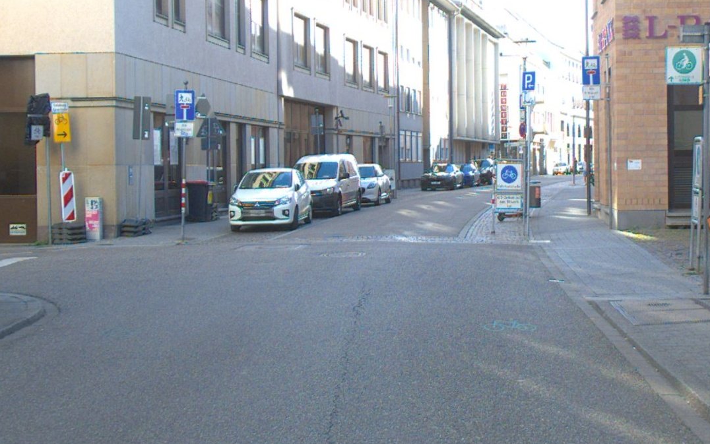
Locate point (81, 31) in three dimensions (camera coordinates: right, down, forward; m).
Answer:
(-6.15, -4.10, 24.39)

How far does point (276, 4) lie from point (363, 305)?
2840 cm

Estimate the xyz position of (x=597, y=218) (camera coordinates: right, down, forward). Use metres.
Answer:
(6.36, -0.10, 27.67)

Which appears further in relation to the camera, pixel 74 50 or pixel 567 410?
pixel 74 50

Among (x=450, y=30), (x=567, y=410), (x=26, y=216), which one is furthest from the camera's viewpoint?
(x=450, y=30)

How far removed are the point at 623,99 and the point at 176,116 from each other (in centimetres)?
978

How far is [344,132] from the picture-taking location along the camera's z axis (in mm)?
48533

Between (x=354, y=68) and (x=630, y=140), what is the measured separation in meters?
29.0

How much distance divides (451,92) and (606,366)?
6709cm

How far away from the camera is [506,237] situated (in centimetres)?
2283

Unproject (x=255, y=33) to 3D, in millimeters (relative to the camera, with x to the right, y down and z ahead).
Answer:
(-3398, -6131, 36441)

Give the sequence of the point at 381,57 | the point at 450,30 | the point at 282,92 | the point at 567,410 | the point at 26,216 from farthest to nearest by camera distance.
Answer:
1. the point at 450,30
2. the point at 381,57
3. the point at 282,92
4. the point at 26,216
5. the point at 567,410

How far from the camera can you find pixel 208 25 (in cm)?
3079

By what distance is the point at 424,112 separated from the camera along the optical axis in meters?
67.9

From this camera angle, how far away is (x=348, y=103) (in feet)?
161

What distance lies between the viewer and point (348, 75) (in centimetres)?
4910

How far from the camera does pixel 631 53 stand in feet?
75.9

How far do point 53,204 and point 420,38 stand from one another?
43023 mm

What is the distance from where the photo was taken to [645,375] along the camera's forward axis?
778 cm

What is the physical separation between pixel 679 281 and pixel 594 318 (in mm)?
3512

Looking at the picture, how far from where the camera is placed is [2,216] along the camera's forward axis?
2518 cm

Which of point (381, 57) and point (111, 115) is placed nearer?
point (111, 115)
